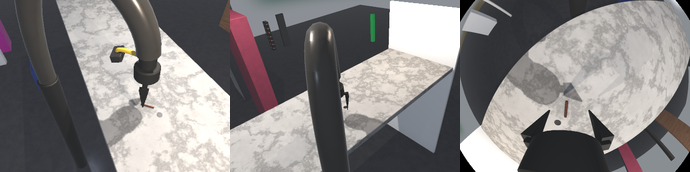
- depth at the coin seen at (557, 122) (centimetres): 22
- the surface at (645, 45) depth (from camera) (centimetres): 17
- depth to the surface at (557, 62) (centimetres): 18
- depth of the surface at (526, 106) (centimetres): 21
